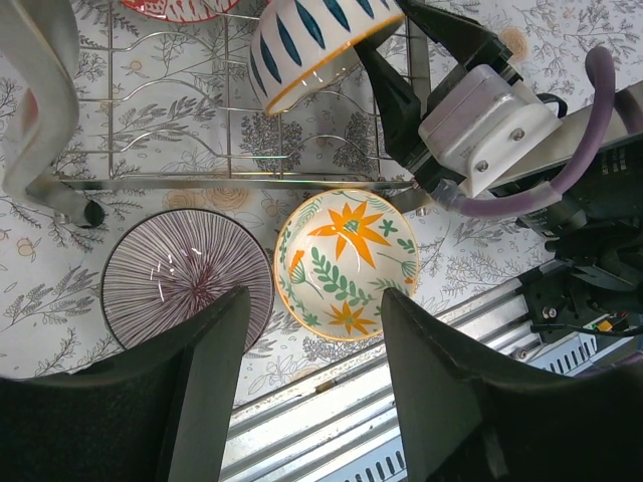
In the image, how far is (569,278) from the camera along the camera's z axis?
42.7 cm

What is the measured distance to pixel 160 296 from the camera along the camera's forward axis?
0.974ft

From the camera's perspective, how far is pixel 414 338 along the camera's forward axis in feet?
0.331

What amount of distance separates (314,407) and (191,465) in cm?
28.5

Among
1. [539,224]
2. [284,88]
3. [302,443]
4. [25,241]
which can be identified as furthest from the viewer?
[302,443]

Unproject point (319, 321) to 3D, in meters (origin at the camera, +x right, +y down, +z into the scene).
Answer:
(-0.003, 0.061, 0.317)

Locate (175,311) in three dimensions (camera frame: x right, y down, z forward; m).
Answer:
(-0.114, 0.050, 0.300)

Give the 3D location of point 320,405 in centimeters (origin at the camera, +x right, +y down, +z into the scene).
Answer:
(-0.3, 14.5, 35.5)

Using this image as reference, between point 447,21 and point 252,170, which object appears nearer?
point 447,21

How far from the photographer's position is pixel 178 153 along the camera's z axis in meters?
0.333

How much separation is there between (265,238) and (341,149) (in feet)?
0.369

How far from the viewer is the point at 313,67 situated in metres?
0.219

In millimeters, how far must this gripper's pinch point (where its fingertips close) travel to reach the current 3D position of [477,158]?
117

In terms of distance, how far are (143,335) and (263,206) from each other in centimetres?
14.6

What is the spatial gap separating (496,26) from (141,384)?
0.509 m

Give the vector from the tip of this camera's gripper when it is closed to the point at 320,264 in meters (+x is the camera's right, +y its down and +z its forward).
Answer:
(0.001, -0.002, 0.203)

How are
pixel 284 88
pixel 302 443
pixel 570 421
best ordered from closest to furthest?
1. pixel 570 421
2. pixel 284 88
3. pixel 302 443

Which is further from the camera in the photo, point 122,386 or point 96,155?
point 96,155

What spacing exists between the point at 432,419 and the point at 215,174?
29.9 centimetres

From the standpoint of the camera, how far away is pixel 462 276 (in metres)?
0.403

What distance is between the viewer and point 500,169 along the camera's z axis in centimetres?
20.2

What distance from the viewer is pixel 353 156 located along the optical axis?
0.377 m

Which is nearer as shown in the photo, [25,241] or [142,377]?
[142,377]

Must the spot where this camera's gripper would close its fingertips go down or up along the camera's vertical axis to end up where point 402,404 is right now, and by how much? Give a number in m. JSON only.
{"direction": "down", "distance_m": 0.028}

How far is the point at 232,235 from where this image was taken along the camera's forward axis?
28.6 centimetres

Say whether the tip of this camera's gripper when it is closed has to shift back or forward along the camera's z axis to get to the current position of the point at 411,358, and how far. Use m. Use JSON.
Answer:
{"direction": "back", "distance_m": 0.044}

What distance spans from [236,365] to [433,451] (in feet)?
0.226
